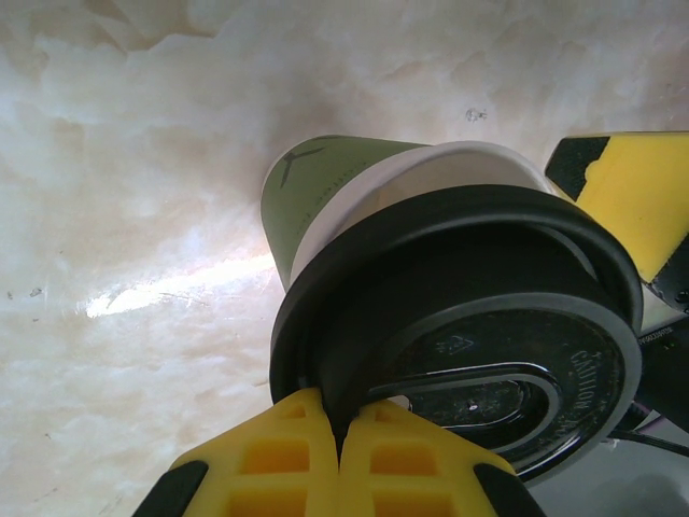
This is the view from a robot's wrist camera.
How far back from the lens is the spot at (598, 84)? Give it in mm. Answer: about 251mm
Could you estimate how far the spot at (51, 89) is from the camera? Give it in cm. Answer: about 16cm
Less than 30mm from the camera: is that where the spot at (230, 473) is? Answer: no
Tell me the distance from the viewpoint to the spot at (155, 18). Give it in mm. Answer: about 162mm
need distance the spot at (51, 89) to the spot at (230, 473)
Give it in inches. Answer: about 6in
